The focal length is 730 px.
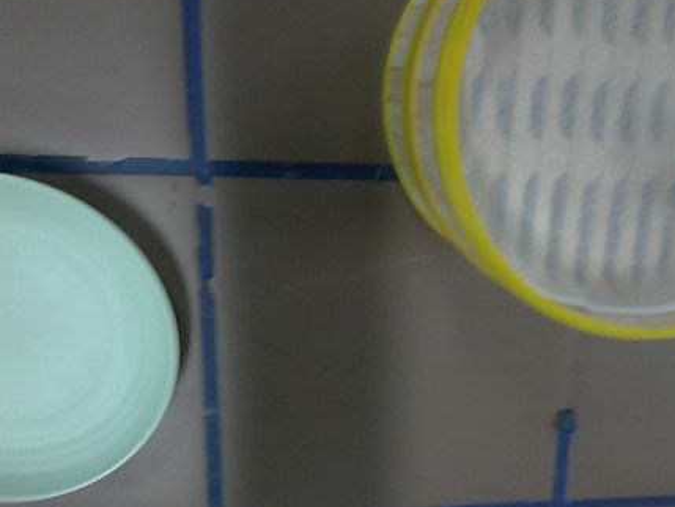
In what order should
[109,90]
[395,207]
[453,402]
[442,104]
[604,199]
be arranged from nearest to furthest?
[442,104] < [604,199] < [109,90] < [395,207] < [453,402]

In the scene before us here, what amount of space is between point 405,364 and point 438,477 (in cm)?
8.9

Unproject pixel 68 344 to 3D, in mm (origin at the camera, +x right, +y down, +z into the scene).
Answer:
(-162, 55, 439)

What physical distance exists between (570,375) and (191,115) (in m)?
0.299

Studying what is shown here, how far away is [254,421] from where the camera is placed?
1.541ft

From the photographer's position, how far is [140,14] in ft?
1.330

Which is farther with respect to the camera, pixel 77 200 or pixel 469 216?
pixel 77 200

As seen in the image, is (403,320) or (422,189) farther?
(403,320)

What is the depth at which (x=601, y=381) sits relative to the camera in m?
0.496

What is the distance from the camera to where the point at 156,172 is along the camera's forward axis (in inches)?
16.78

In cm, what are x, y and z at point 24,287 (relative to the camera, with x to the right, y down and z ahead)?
(-18.3, 2.0, 42.8)

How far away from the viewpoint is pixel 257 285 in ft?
1.474

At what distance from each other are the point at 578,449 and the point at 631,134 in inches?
9.51

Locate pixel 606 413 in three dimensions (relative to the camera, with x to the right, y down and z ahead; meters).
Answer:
(0.187, 0.111, 0.503)

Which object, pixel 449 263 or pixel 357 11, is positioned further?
pixel 449 263

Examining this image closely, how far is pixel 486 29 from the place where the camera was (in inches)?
13.62

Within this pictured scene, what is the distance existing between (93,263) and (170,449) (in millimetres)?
131

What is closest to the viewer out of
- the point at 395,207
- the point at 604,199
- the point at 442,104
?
the point at 442,104

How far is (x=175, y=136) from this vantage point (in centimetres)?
42.3

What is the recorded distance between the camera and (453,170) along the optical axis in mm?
322

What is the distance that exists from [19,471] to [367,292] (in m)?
0.241

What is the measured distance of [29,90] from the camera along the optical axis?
1.334 feet

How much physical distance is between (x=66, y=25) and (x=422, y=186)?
0.211 m
